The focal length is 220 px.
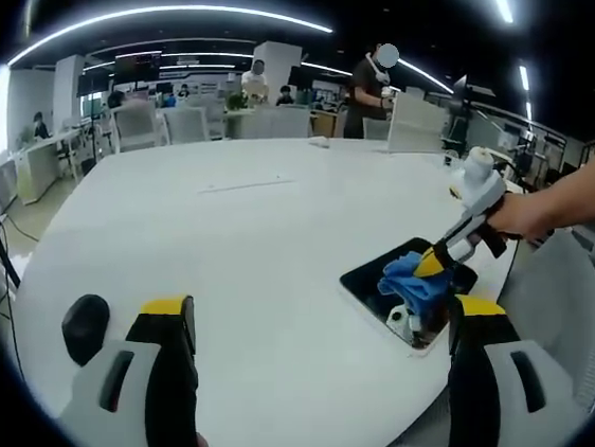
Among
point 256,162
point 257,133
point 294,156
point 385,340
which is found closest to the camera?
point 385,340

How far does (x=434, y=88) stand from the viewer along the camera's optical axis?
4.158m

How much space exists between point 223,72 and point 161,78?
5.158ft

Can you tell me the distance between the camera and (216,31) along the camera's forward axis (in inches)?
130.16

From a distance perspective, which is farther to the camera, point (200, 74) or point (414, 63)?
point (200, 74)

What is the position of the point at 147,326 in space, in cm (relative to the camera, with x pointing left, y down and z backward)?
(6.5, 4.4, -7.3)

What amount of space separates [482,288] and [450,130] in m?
2.165

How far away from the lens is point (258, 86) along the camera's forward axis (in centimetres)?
320.8

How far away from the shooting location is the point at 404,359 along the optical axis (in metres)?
0.214

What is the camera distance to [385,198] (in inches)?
26.71

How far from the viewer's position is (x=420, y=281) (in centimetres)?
27.8

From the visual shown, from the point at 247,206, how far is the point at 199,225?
5.46 inches

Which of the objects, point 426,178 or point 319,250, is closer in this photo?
point 319,250

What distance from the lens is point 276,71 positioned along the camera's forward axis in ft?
12.776

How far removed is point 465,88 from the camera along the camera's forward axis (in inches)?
58.89

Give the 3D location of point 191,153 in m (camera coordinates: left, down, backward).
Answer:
(0.549, -0.346, -1.011)

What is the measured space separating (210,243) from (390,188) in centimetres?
64.4
